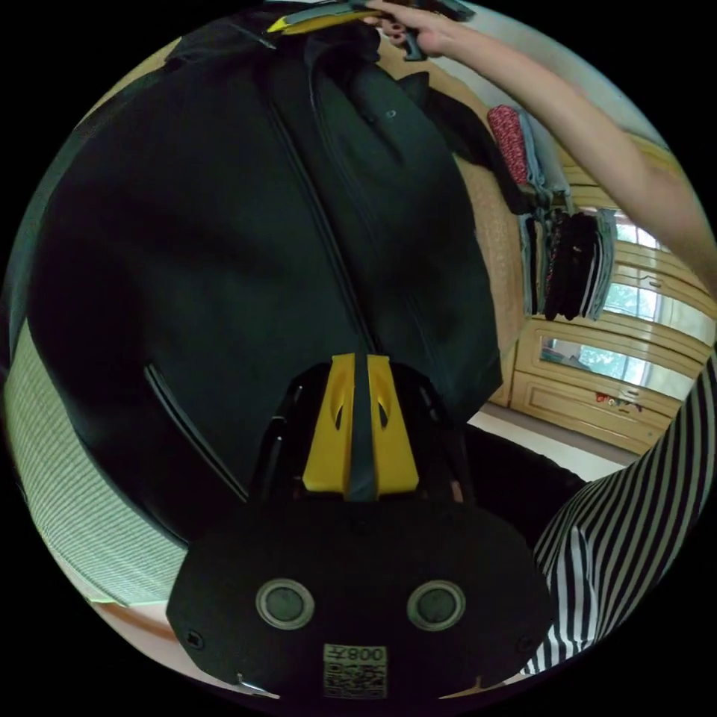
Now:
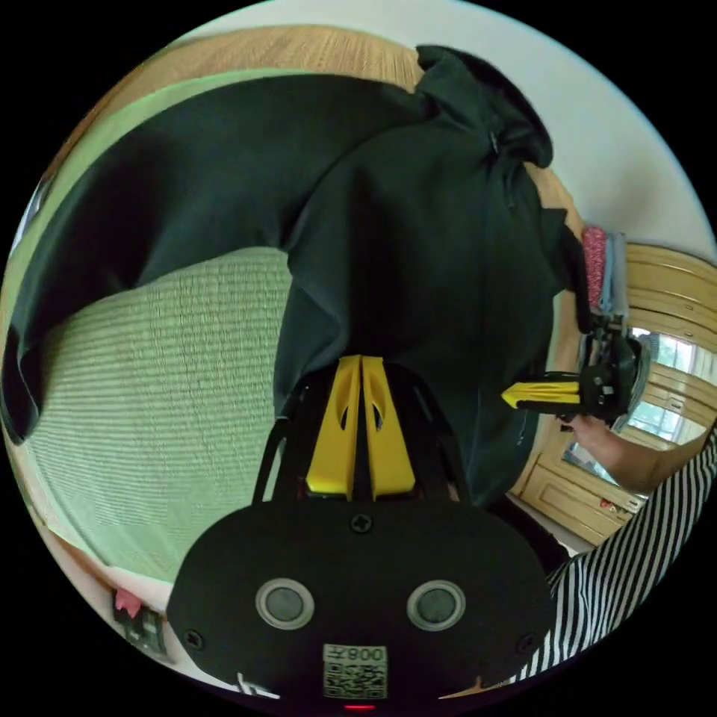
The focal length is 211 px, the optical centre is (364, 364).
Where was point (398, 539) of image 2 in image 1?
on the gripper
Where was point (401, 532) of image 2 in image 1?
on the gripper
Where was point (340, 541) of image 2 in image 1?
on the gripper
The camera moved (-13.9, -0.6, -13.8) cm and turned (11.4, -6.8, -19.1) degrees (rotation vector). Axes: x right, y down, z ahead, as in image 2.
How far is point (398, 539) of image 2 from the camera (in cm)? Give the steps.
Same point in image 1: it moves with the camera, so can't triangulate
Estimated depth ≈ 4.3 cm
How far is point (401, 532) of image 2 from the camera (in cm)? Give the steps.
Same point in image 1: it moves with the camera, so can't triangulate
Estimated depth ≈ 4.4 cm
